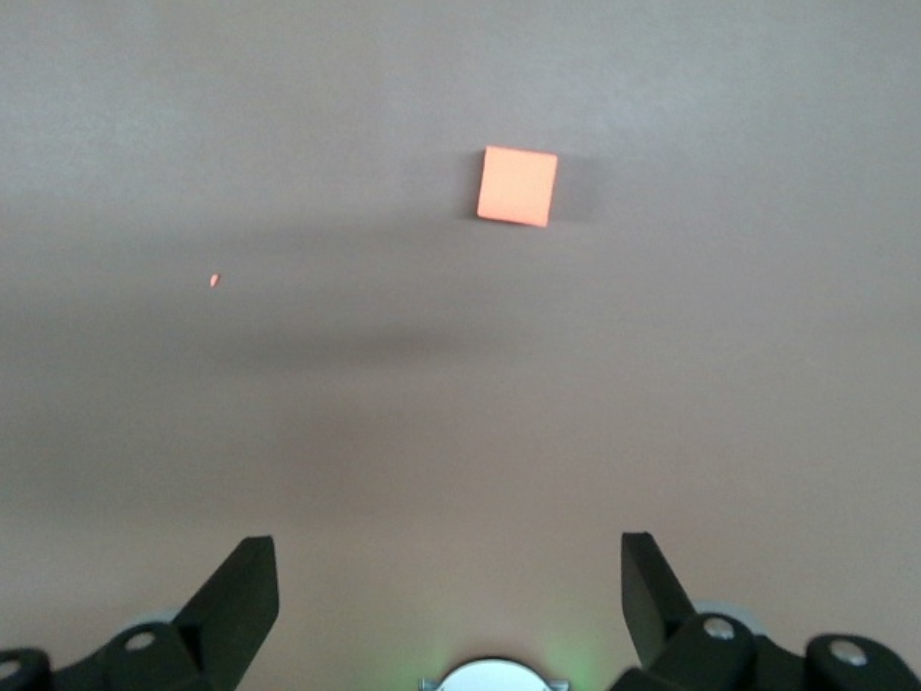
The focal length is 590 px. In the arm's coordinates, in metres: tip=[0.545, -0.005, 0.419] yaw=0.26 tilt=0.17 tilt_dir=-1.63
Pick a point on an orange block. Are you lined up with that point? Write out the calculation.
Orange block: pixel (517, 185)
Where the gripper would land: (496, 269)
Offset right in the picture: about 0.020 m
Offset up in the picture: about 0.083 m
Picture right, in the arm's axes = (cos(yaw), sin(yaw)) = (cos(0.26), sin(0.26)) = (0.966, 0.257)
Picture up, in the arm's axes = (-sin(yaw), cos(yaw)) = (-0.257, 0.966)
Move = offset right * picture right + offset up * picture up = 0.020 * (0.966, 0.257) + 0.083 * (-0.257, 0.966) = (-0.002, 0.085) m
New position = tip + move = (0.545, -0.005) + (-0.002, 0.085) = (0.543, 0.080) m
Length of the move = sqrt((-0.002)^2 + 0.085^2) = 0.085 m
Lined up (within 0.02 m)? 0.085 >= 0.02, so no
